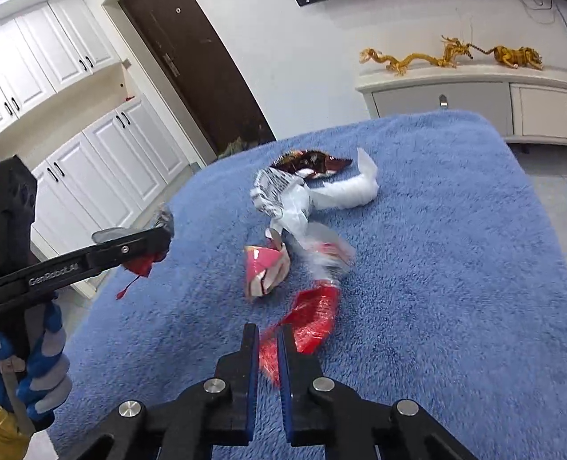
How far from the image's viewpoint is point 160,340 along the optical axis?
0.23 meters

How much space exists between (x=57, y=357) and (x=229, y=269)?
0.19 metres

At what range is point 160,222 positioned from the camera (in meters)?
0.21

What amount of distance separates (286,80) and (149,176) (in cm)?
135.1

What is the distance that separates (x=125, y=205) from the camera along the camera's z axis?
1.78m

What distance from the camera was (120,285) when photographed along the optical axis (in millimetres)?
362

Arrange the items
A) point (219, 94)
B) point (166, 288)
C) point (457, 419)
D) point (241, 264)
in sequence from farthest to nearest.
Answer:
point (219, 94) > point (166, 288) > point (241, 264) > point (457, 419)

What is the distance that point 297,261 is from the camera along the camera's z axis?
0.24m

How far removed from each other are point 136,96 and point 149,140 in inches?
18.75

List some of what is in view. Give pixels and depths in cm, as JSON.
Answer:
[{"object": "pink-and-yellow wrapper", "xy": [264, 272], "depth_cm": 20.7}, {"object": "red wrapper", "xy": [310, 316], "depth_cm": 17.2}]

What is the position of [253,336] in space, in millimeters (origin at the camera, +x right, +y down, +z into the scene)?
(-12, 43, 104)

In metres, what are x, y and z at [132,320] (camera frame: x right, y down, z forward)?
(-0.181, 0.105, 0.278)

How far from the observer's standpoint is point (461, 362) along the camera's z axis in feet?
0.38

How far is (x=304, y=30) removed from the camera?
1044 mm

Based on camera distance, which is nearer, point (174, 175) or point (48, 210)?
point (48, 210)

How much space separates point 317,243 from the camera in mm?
211

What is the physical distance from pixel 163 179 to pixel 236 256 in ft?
6.99

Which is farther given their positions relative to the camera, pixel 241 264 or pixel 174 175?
pixel 174 175
